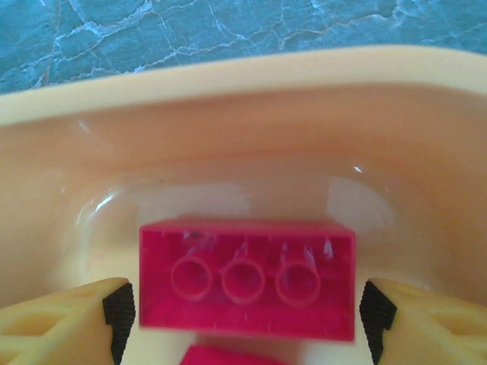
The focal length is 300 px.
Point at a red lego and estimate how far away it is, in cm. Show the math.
Pixel: (249, 279)
Endpoints: (140, 277), (353, 282)
Span in the image = √((353 - 140)² + (282 - 277)²) = 213 px
Actual span ≈ 6.3 cm
Distance = focal length · actual span / span in the image = 300 · 6.3 / 213 = 8.9 cm
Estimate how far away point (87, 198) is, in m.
0.11
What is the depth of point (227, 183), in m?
0.11
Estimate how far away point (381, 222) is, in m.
0.10
